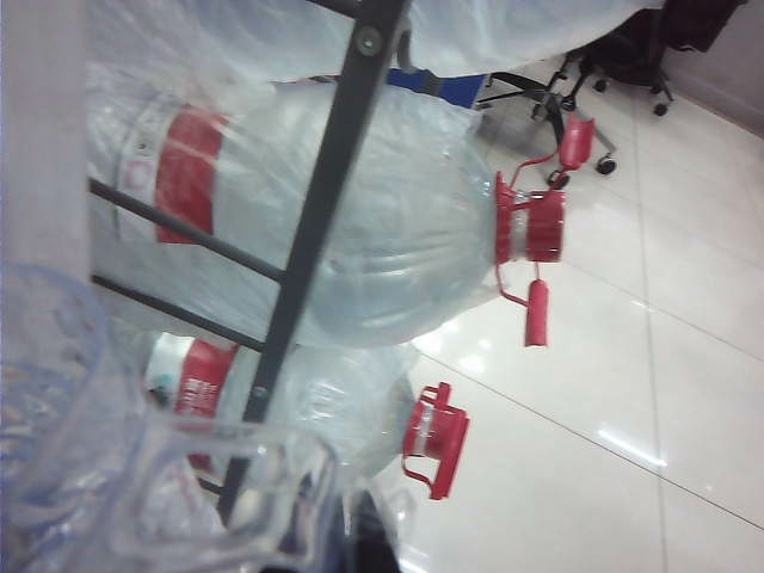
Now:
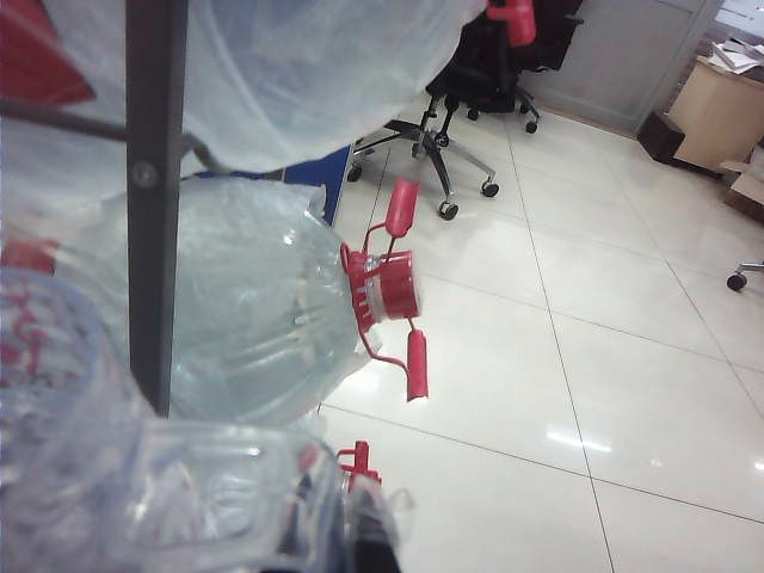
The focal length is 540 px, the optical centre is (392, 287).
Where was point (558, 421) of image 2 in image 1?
[636, 415]
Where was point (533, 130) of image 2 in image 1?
[662, 113]
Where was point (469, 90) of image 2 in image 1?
[613, 55]
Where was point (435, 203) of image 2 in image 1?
[545, 170]
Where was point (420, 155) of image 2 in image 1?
[540, 118]
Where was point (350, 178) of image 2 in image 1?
hidden
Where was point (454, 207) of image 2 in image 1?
[565, 177]
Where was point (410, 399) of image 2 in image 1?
[527, 345]
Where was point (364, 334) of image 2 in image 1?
[499, 268]
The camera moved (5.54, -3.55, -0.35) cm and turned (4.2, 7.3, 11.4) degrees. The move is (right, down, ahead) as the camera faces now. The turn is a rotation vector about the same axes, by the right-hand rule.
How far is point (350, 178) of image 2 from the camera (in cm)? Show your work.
Match in image 1: hidden, so can't triangulate
Estimated depth ≈ 197.3 cm
